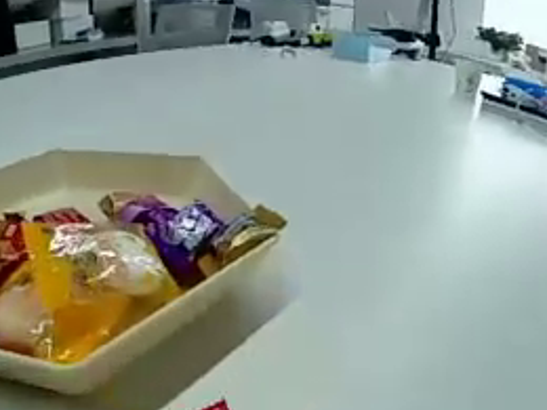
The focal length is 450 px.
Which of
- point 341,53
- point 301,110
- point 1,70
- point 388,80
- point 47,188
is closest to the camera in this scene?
point 47,188

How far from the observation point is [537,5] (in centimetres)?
428.2

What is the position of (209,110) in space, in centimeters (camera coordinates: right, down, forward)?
(-7.9, -12.1, 55.4)

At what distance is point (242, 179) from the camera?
0.352 meters

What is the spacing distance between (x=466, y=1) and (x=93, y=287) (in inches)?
232.01

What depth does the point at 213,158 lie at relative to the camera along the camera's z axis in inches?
15.29

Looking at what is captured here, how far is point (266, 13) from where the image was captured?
8.629 ft

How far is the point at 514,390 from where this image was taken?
0.554 feet

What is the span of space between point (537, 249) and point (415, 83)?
77.8 centimetres

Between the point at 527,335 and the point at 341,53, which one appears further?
the point at 341,53

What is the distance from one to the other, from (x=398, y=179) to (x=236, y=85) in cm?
43.4

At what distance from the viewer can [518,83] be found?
922 mm

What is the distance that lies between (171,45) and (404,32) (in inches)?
49.99

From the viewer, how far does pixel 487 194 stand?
379 mm

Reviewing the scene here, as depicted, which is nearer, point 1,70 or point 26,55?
point 26,55

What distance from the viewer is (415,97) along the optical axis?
79.2cm

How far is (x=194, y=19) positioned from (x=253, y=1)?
543 millimetres

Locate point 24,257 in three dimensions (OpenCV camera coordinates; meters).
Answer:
(-0.121, 0.024, 0.191)

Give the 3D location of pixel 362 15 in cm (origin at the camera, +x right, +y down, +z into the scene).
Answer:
(119.5, -243.1, 527.8)

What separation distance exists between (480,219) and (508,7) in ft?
18.336

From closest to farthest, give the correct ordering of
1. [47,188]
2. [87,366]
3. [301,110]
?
[87,366] → [47,188] → [301,110]

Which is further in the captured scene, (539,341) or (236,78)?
(236,78)

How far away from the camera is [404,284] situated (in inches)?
9.35
